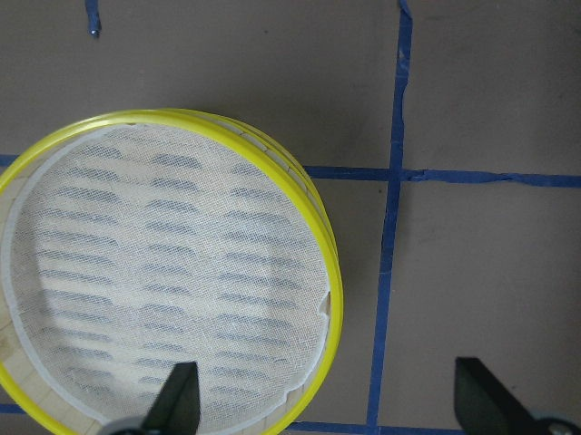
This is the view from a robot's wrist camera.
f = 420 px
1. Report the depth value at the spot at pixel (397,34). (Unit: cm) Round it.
32 centimeters
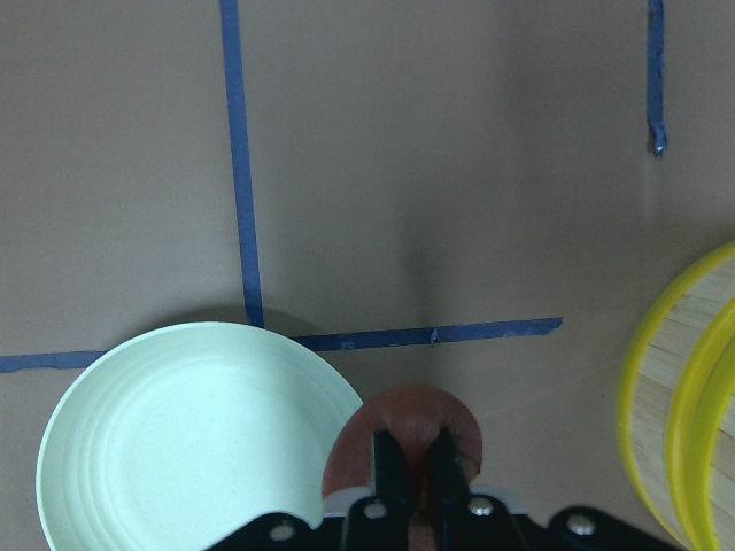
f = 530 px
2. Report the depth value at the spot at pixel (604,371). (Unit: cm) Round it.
33 centimeters
